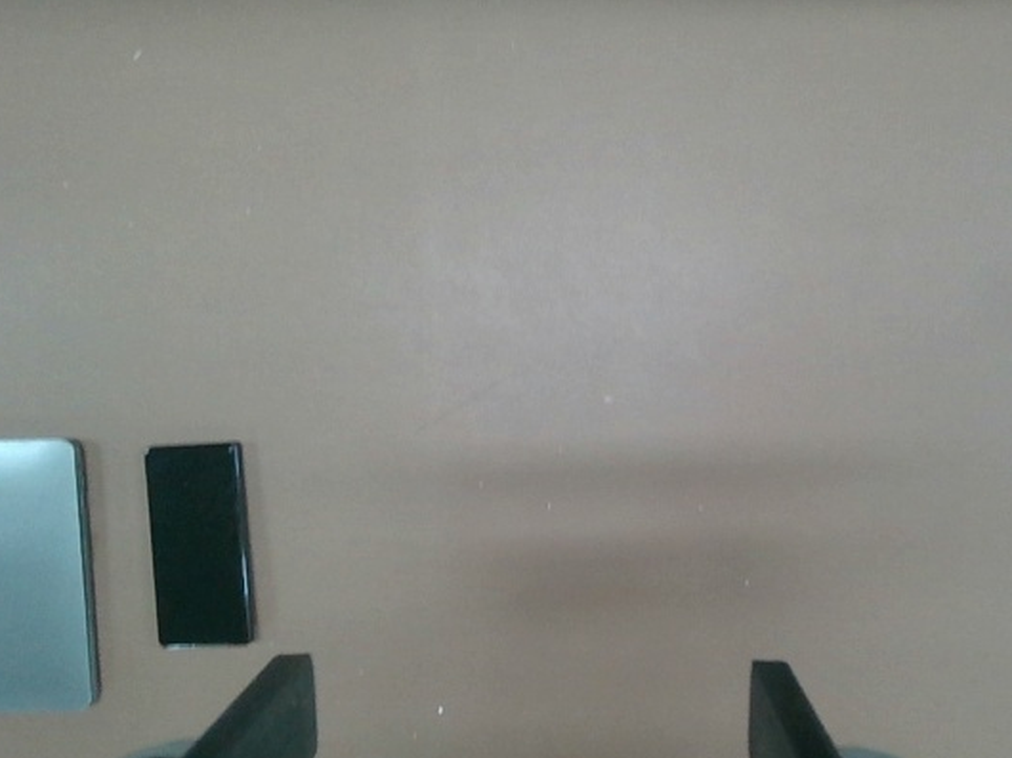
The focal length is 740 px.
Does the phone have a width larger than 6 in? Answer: no
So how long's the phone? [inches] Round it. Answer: 6 in
